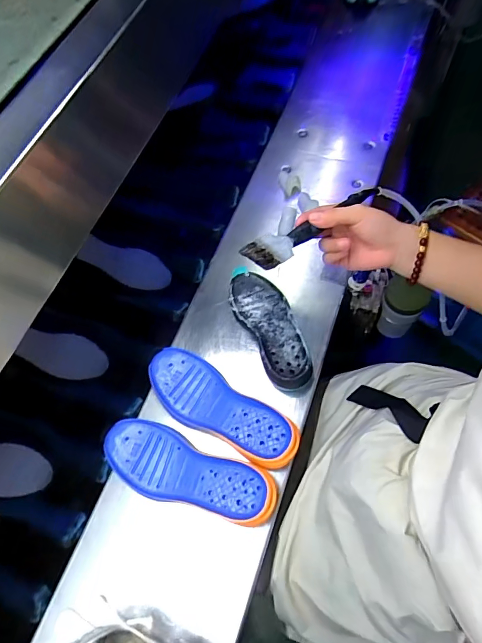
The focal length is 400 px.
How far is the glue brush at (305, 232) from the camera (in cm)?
43.6
